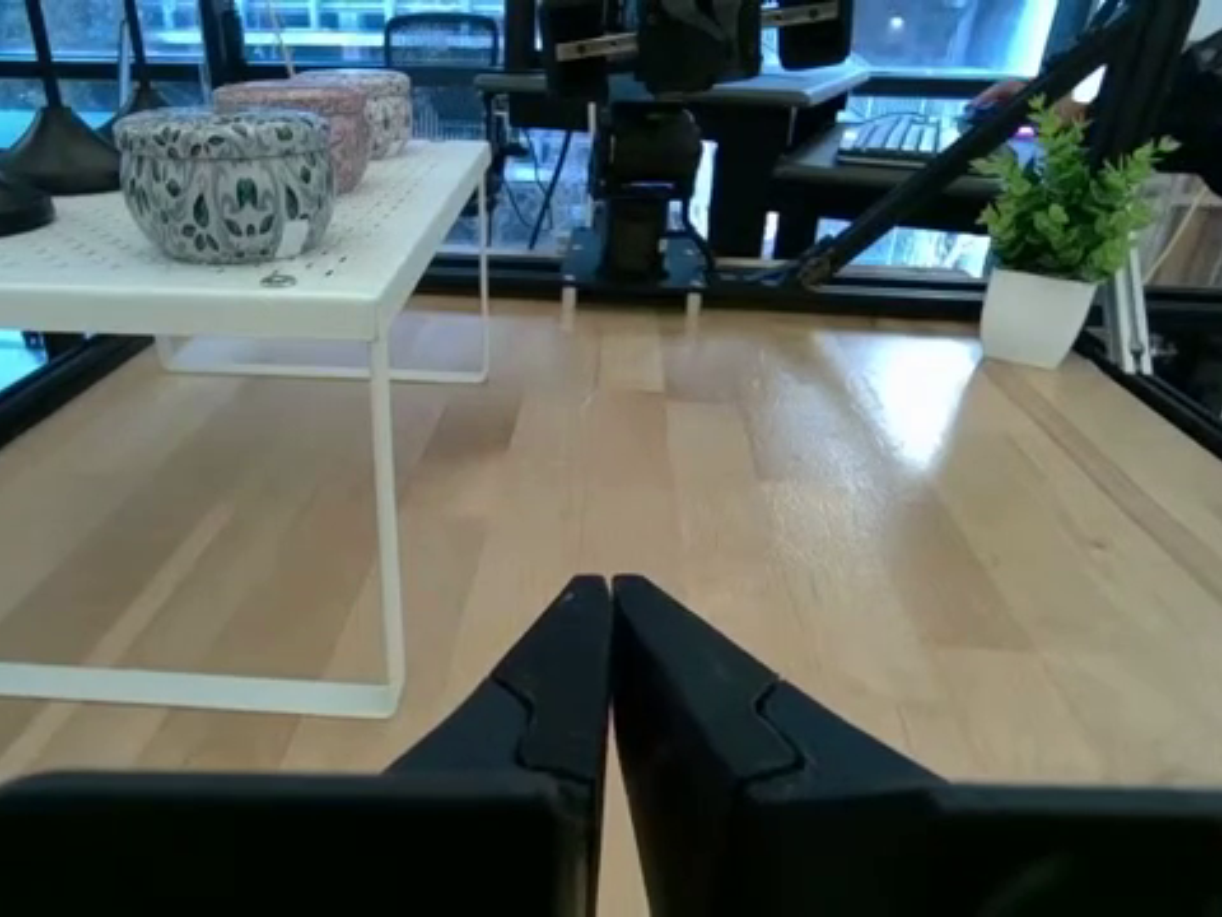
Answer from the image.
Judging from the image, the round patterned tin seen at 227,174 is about 5.9cm long.
